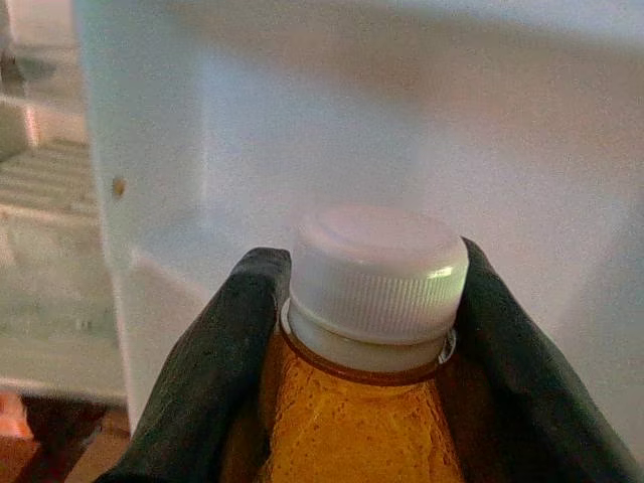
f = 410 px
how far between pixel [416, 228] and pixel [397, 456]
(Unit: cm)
3.7 centimeters
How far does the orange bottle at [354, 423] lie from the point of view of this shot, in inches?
2.5 inches
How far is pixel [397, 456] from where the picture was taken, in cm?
6.5 centimeters
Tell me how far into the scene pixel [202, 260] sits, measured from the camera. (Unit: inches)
11.3 inches
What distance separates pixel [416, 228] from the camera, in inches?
2.8 inches
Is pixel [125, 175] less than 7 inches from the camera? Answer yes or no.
no
